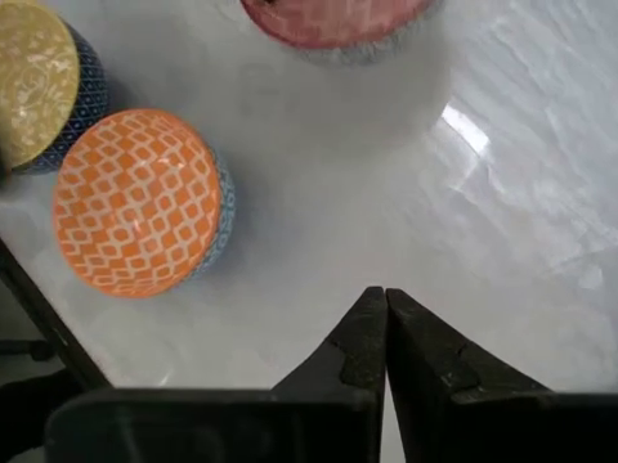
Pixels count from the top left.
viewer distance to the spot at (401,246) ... 0.28 m
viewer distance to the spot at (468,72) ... 0.27 m
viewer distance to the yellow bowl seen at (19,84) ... 0.36 m
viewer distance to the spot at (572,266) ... 0.24 m
